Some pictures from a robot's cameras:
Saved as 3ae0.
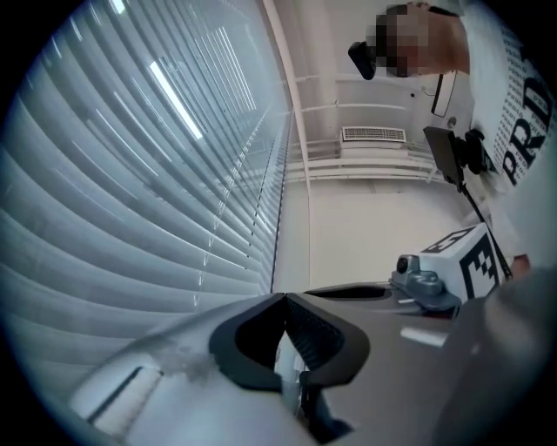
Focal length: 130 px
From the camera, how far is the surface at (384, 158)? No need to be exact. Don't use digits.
one hundred fifty-five centimetres
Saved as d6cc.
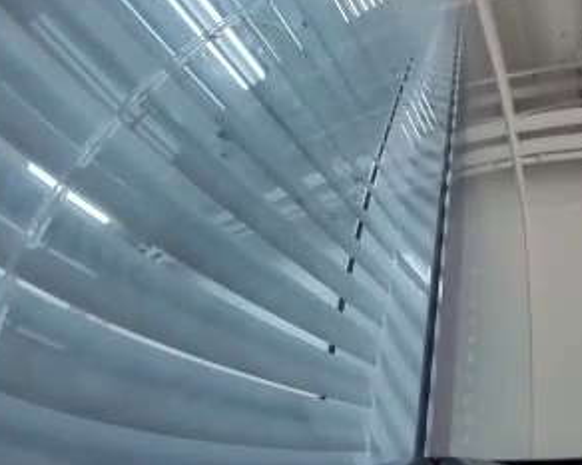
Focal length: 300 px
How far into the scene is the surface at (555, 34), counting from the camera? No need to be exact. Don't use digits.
one hundred thirty centimetres
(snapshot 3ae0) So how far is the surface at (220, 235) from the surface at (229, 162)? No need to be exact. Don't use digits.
eleven centimetres
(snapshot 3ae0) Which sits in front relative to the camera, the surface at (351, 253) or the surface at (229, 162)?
the surface at (229, 162)
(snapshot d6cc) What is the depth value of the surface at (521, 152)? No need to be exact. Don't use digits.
one hundred thirty-one centimetres
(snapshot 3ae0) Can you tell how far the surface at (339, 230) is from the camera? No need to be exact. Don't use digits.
one hundred seventy-one centimetres
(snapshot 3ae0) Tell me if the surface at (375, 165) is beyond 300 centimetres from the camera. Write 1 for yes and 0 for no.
0
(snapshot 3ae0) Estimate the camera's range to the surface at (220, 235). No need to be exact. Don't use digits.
sixteen centimetres
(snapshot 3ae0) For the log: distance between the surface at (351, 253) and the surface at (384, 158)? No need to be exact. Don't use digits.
one hundred fifty-two centimetres
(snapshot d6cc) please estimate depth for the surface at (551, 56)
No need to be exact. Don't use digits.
one hundred thirty-eight centimetres
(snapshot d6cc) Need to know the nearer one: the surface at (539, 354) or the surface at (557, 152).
the surface at (539, 354)
